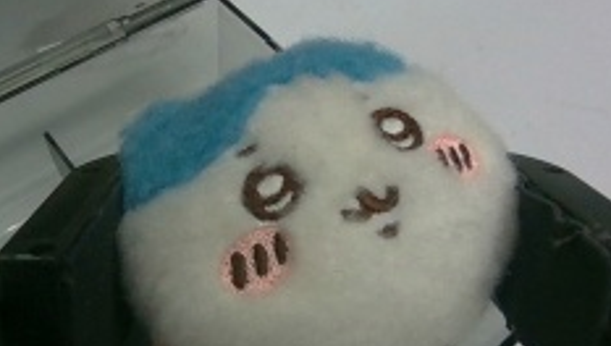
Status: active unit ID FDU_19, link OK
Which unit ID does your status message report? The status message reports unit ID FDU_19.
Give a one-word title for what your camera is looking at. Plushie
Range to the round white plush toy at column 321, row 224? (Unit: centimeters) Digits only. 6.5
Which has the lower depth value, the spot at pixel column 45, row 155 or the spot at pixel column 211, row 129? spot at pixel column 211, row 129
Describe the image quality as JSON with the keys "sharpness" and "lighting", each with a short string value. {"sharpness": "slightly soft", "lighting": "somewhat dim"}
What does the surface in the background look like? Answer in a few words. Plain, pale greyish-white
